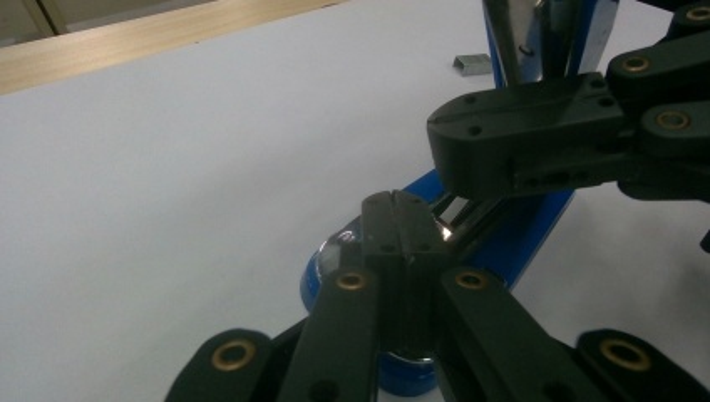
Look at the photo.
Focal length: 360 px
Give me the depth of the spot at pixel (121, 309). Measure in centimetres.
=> 11.9 cm
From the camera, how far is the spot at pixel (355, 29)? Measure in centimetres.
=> 26.7 cm
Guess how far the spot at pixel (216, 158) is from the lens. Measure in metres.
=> 0.167 m
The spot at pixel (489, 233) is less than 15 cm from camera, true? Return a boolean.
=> True
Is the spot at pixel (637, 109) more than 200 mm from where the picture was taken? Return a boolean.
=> False
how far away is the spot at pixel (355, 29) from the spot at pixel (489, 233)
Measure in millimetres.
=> 207 mm
